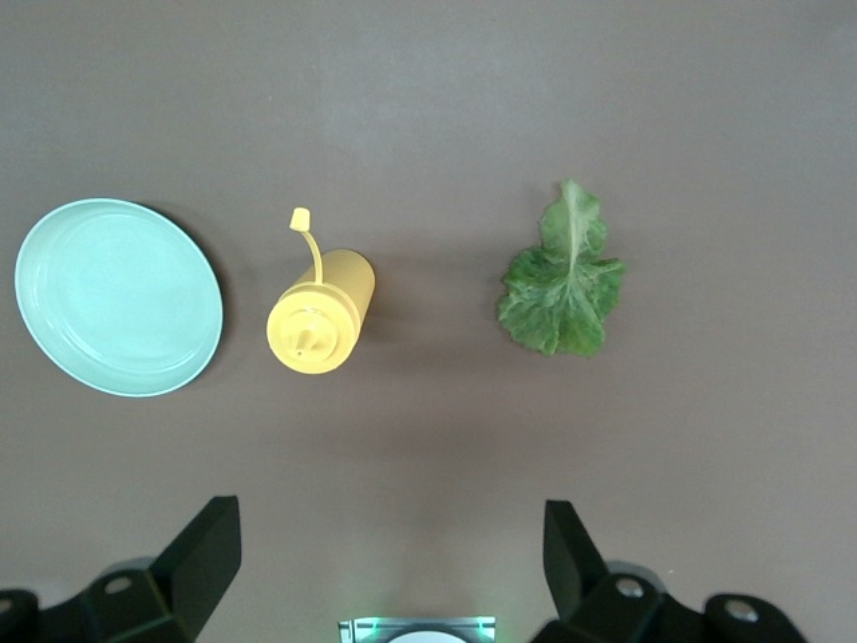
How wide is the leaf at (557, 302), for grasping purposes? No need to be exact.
108 mm

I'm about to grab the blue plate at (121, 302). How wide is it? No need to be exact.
199 mm

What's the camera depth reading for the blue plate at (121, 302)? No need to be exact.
517 mm

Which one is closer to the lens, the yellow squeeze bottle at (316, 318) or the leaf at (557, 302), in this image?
the yellow squeeze bottle

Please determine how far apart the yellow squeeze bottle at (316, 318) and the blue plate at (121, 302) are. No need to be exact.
288 mm

